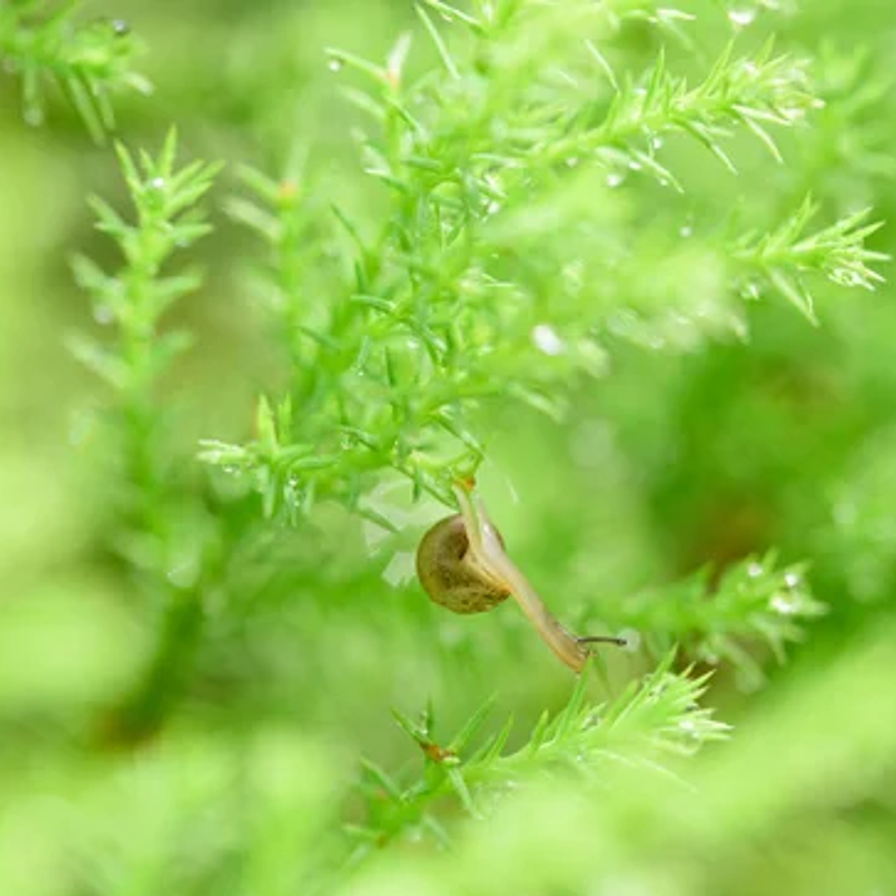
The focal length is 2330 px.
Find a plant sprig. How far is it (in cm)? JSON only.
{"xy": [141, 413], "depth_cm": 20.7}
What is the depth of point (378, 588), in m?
0.213
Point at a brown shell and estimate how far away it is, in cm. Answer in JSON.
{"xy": [455, 571], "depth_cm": 18.3}
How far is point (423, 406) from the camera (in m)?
0.175
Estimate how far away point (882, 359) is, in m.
0.249
